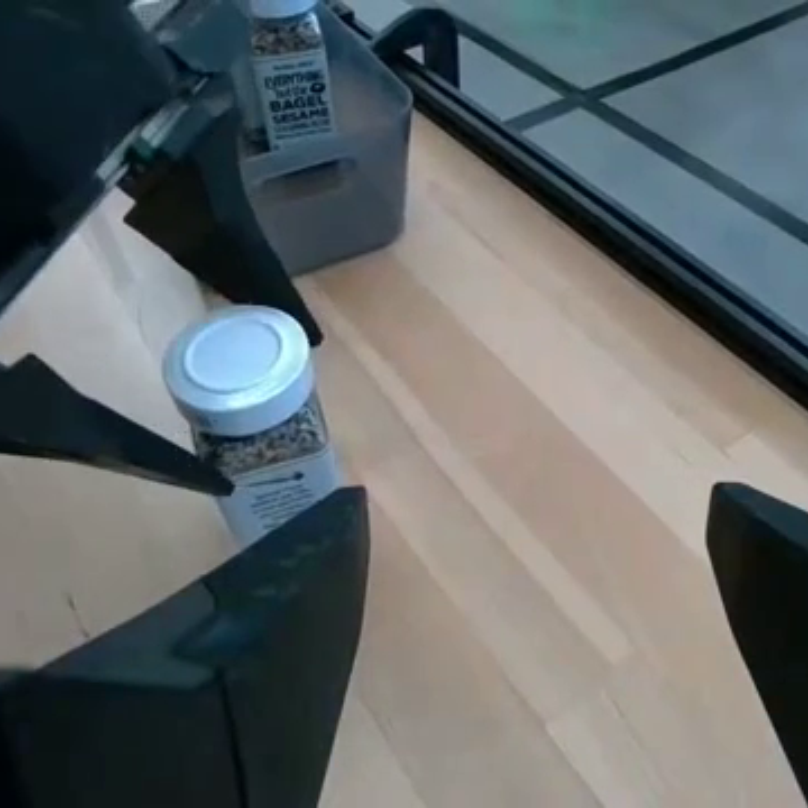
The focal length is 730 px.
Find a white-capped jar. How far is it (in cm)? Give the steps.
Location: (236, 357)
Edge pixels: (195, 444), (314, 392)
Size in pixels = sqrt((314 - 195)**2 + (444 - 392)**2) = 130 px
True size ~ 4.1 cm
Depth = focal length * true size / size in pixels = 730 * 4.1 / 130 = 23.0 cm
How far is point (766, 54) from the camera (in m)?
2.463
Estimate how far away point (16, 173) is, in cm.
15.4
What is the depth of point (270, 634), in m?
0.066
